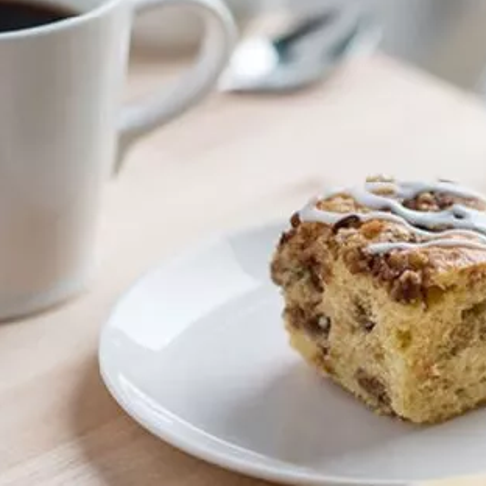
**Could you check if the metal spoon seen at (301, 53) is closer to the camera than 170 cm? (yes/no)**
yes

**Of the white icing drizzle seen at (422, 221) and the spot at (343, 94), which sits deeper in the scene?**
the spot at (343, 94)

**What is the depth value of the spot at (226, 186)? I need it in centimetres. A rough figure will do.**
72 cm

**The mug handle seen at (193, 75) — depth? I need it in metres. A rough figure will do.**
0.70 m

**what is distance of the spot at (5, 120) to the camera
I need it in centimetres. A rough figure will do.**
63 cm

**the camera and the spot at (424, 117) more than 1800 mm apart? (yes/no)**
no

